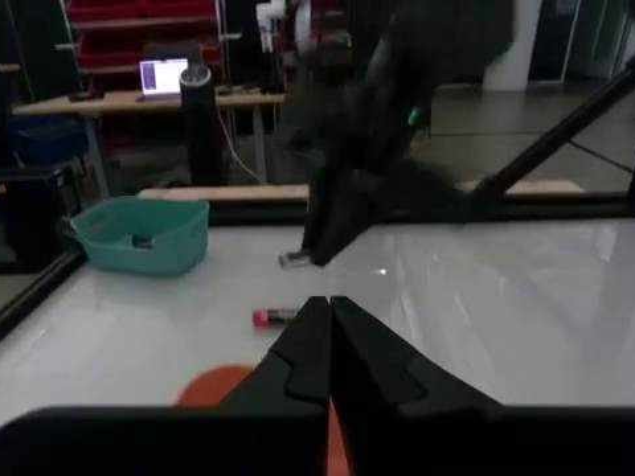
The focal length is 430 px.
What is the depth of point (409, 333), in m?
0.38
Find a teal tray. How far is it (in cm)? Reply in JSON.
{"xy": [140, 233], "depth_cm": 58.5}
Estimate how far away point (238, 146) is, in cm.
338.0
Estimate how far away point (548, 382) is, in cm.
31.8
